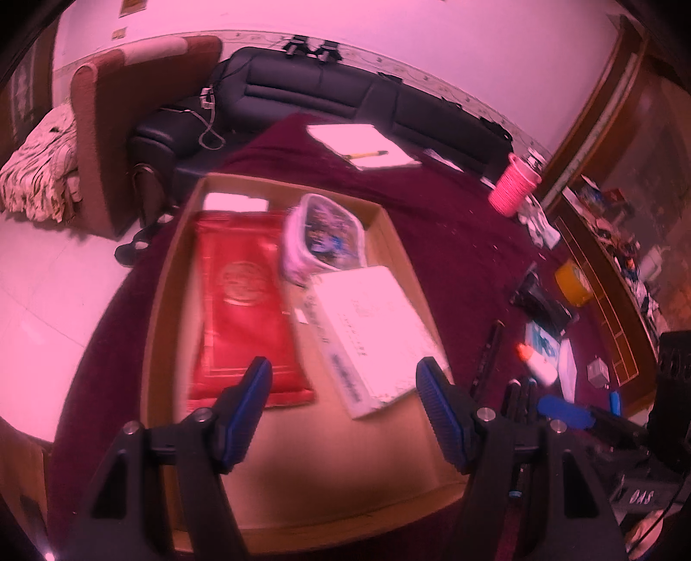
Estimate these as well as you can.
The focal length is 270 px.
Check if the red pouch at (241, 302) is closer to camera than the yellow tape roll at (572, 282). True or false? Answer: True.
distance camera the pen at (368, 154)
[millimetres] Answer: 464 millimetres.
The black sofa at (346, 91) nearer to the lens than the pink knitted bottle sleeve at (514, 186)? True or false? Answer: False.
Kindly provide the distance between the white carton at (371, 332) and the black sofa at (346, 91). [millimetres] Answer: 1385 millimetres.
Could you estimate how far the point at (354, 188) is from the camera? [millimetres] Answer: 377 millimetres.
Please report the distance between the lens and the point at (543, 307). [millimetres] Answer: 310 millimetres.
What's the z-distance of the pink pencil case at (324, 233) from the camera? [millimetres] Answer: 237 millimetres.
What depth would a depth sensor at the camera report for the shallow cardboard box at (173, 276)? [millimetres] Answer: 167 millimetres.
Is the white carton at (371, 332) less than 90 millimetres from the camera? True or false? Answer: False.
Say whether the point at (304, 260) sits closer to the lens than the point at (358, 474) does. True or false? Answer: False.
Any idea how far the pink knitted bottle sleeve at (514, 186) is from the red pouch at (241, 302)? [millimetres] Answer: 620 millimetres.
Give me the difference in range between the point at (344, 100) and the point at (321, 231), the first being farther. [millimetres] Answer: 874 millimetres.
